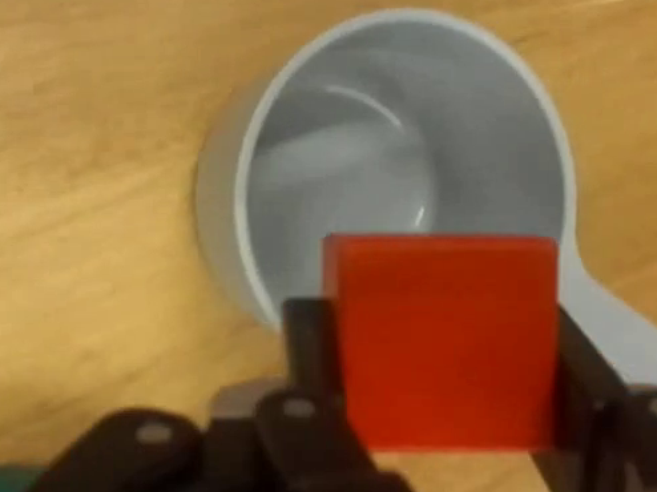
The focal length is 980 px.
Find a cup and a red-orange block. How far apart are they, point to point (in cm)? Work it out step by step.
Cup: at (396, 138), depth ≈ 27.0 cm
Red-orange block: at (444, 298), depth ≈ 14.9 cm
Offset across the image ≈ 4.0 cm
Depth offset = 27.0 − 14.9 = 12.1 cm
Straight-line distance = √(offset across the image² + depth offset²) = √(4.0² + 12.1²) = 12.7 cm
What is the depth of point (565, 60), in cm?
29.9
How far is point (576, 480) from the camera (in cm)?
13.8
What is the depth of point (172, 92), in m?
0.261
